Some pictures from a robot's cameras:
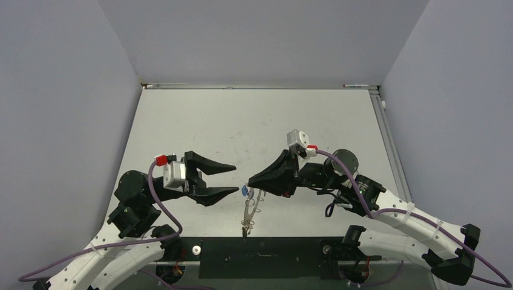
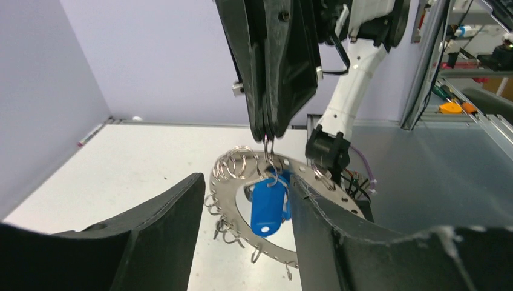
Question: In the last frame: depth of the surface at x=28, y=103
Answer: The camera is 69.6 centimetres from the surface at x=28, y=103.

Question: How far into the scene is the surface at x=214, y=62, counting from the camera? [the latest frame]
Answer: 80.4 centimetres.

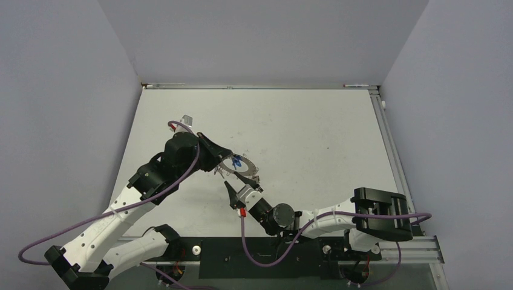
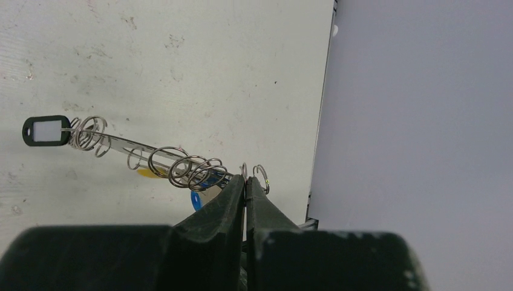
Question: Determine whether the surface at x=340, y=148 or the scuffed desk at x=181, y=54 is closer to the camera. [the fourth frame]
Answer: The closer one is the scuffed desk at x=181, y=54.

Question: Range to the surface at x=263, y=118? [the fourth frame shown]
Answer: 58.8 centimetres or so.

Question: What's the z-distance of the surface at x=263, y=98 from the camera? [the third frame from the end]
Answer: Estimated at 16.8 centimetres.

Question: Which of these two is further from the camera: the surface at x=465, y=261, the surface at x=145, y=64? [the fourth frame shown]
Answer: That's the surface at x=465, y=261.

